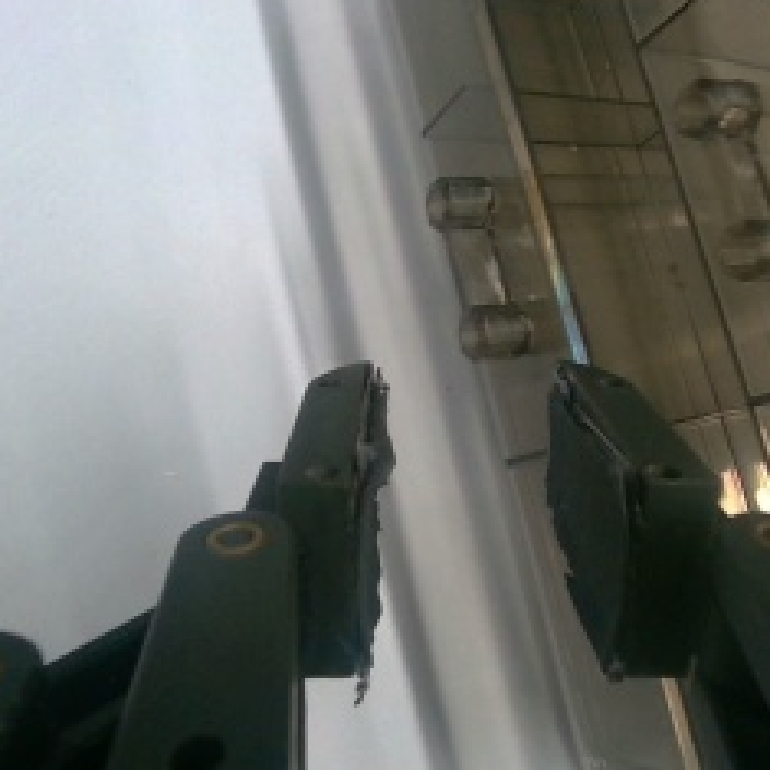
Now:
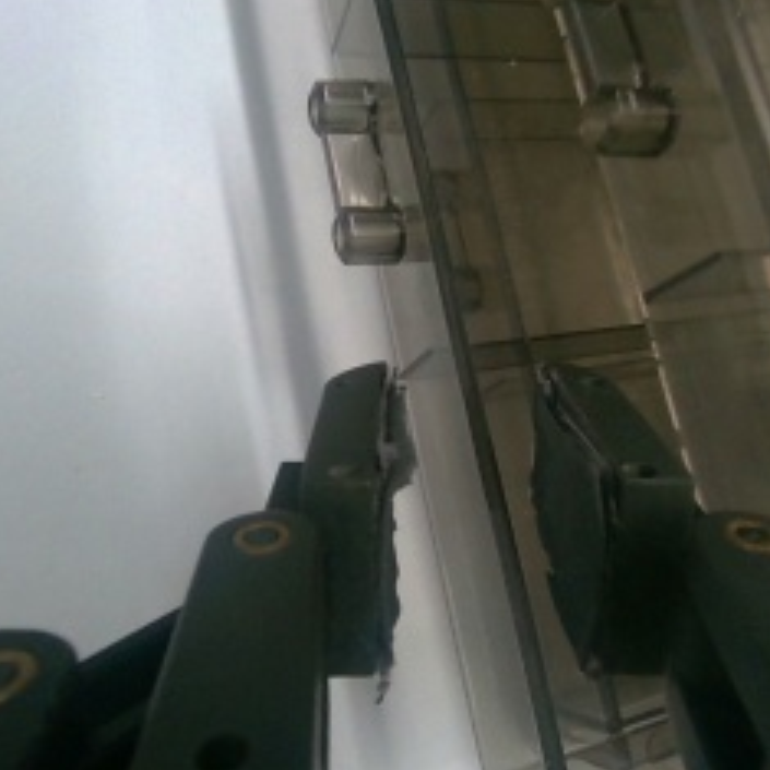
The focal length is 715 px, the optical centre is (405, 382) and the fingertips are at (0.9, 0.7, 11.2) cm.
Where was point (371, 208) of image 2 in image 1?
[497, 305]
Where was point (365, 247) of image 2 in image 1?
[494, 345]
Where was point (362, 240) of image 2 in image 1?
[493, 339]
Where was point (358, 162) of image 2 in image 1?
[481, 259]
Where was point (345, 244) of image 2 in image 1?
[478, 343]
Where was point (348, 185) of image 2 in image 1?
[475, 282]
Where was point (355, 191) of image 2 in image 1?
[482, 289]
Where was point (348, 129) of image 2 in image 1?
[470, 225]
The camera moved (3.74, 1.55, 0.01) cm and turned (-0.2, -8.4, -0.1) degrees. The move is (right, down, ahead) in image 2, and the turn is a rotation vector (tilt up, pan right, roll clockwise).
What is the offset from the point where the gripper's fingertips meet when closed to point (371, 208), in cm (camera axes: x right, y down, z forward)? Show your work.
Same point in image 1: (497, 305)
Lens distortion: small
Without the rotation = (497, 305) rotated by (0.2, 8.4, 0.1) degrees = (607, 300)
Disparity in x = 607 − 371 = 236 px
Pixels from centre = 607 − 405 = 202 px
Depth = (focal length × move right − pixels from centre × move ahead) ÷ disparity = (715 × 3.74 − 202 × 0.01) ÷ 236 = (2674.1 − 2.02) ÷ 236 = 2672.08 ÷ 236 = 11.3 cm
Right of the camera = (x − centre x) × depth ÷ focal length = (371 − 405) × 11.3 ÷ 715 = -0.5 cm
Down from the camera = (y − centre y) × depth ÷ focal length = (208 − 382) × 11.3 ÷ 715 = -2.7 cm
Offset = (right, down, depth) − fingertips = (-0.5, -2.7, 11.3) − (0.9, 0.7, 11.2) = (-1.4, -3.4, 0.1) cm
Between the fingers? no
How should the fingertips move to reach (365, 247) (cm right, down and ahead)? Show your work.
Same point in image 1: (494, 345)
Lens distortion: small
Without the rotation = (494, 345) rotated by (0.2, 8.4, 0.1) degrees = (603, 342)
Disparity in x = 603 − 365 = 238 px
Pixels from centre = 603 − 405 = 198 px
Depth = (focal length × move right − pixels from centre × move ahead) ÷ disparity = (715 × 3.74 − 198 × 0.01) ÷ 238 = (2674.1 − 1.98) ÷ 238 = 2672.12 ÷ 238 = 11.2 cm
Right of the camera = (x − centre x) × depth ÷ focal length = (365 − 405) × 11.2 ÷ 715 = -0.6 cm
Down from the camera = (y − centre y) × depth ÷ focal length = (247 − 382) × 11.2 ÷ 715 = -2.1 cm
Offset = (right, down, depth) − fingertips = (-0.6, -2.1, 11.2) − (0.9, 0.7, 11.2) = (-1.5, -2.8, 0.0) cm
Between the fingers? no
